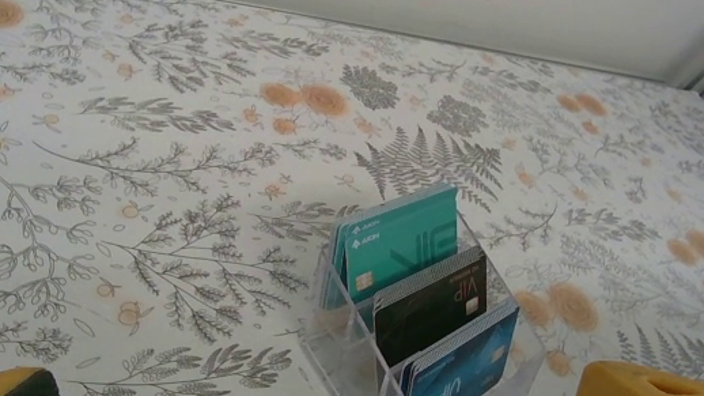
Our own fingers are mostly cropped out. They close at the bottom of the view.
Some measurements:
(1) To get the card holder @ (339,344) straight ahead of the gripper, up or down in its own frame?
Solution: down
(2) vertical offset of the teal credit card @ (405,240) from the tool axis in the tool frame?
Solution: 7.6 centimeters down
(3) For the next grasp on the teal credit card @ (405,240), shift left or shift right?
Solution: right
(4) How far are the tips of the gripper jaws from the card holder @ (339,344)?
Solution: 18.4 centimeters
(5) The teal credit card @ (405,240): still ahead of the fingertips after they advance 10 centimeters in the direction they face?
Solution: yes
